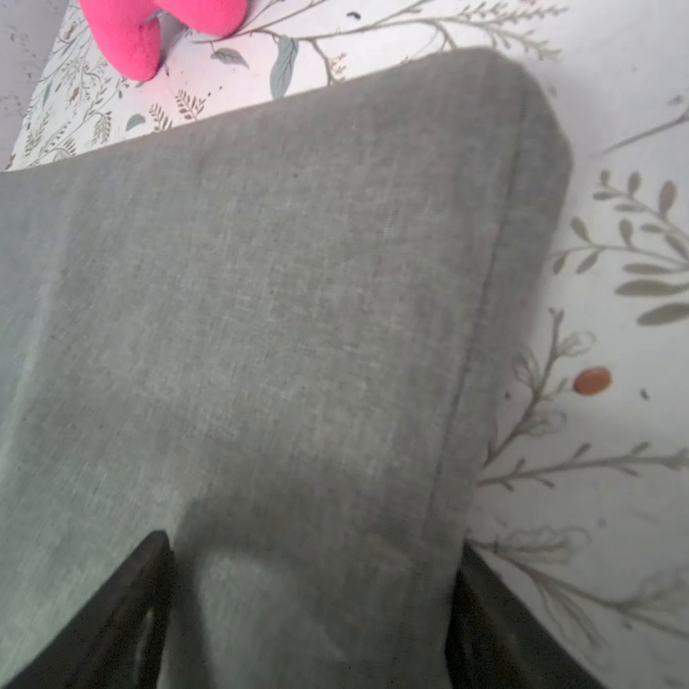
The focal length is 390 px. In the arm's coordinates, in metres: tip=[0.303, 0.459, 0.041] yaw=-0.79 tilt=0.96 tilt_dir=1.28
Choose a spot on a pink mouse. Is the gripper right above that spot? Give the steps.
Pink mouse: at (122, 22)
Where the gripper would land: (306, 559)
Offset right in the image ≈ -0.110 m
Offset up in the image ≈ 0.246 m
Image right, in the arm's axes = (cos(yaw), sin(yaw)) = (cos(-0.79), sin(-0.79)) = (0.704, -0.710)
Image up, in the arm's axes = (-sin(yaw), cos(yaw)) = (0.710, 0.704)
Move = offset right · image right + offset up · image up = -0.110 · (0.704, -0.710) + 0.246 · (0.710, 0.704) = (0.097, 0.251) m
Goal = tip + move = (0.303, 0.459) + (0.097, 0.251) = (0.400, 0.710) m
Distance to move = √(0.097² + 0.251²) = 0.269 m
Lined up (within 0.02 m)? 0.269 ≥ 0.02, so no
